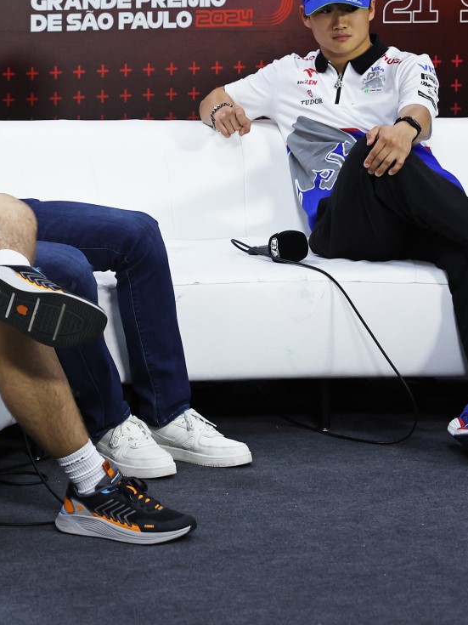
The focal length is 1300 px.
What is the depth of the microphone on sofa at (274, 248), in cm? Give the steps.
Opposite edges: (231, 242), (308, 242)
Actual size: about 19.1 cm
Size in pixels = 308 - 231 = 77 px
Distance from the camera = focal length * actual size / size in pixels = 1300 * 19.1 / 77 = 322.5 cm
